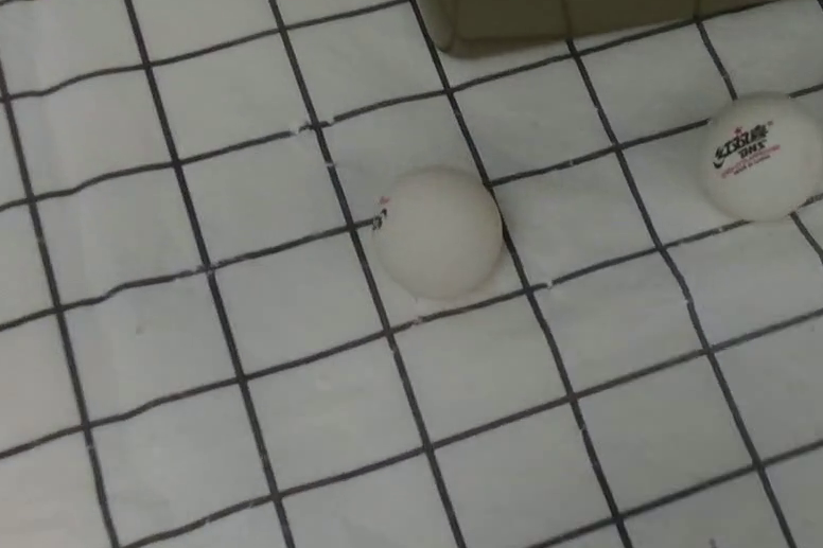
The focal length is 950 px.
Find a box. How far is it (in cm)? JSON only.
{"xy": [527, 25], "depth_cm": 32.4}
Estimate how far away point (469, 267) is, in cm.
29.0
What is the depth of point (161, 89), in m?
0.325
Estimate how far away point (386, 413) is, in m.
0.297
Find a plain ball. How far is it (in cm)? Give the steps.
Position in the image: (437, 224)
Edges: (438, 168), (438, 299)
Size in the image = 299 - 168 = 131 px
Real size ~ 4.0 cm
Distance = focal length * real size / size in the image = 950 * 4.0 / 131 = 29.0 cm
